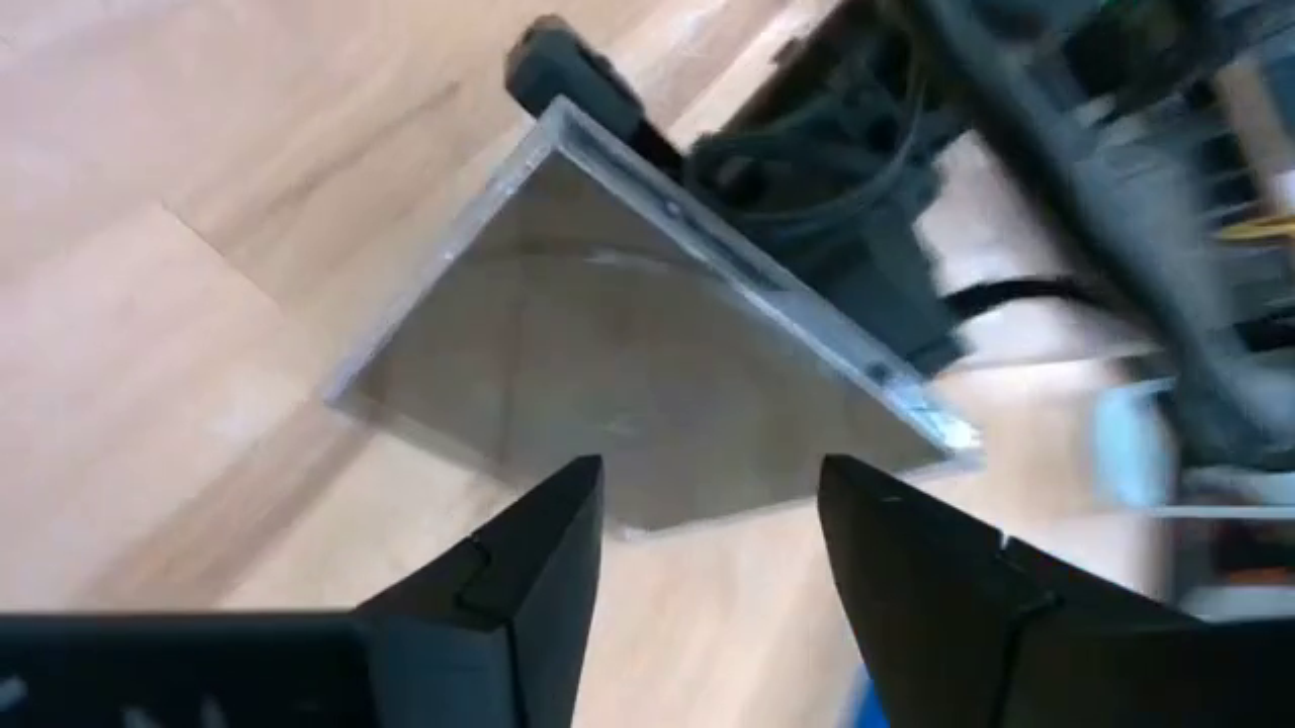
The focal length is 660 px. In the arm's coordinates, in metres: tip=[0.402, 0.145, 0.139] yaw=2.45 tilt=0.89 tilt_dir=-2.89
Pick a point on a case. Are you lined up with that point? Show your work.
Case: pixel (630, 365)
Spot straight below the gripper: (443, 531)
Gap right in the image ≈ 0.014 m
Gap up in the image ≈ 0.036 m
Image right, in the arm's axes = (cos(yaw), sin(yaw)) = (cos(2.45), sin(2.45)) = (-0.770, 0.638)
Image up, in the arm's axes = (-sin(yaw), cos(yaw)) = (-0.638, -0.770)
Move = gap right * image right + gap up * image up = 0.014 * (-0.770, 0.638) + 0.036 * (-0.638, -0.770) = (-0.034, -0.019) m
Goal = tip + move = (0.402, 0.145) + (-0.034, -0.019) = (0.368, 0.126) m
Distance to move = sqrt((-0.034)^2 + (-0.019)^2) = 0.039 m
Lined up (within 0.02 m)? 0.039 >= 0.02, so no
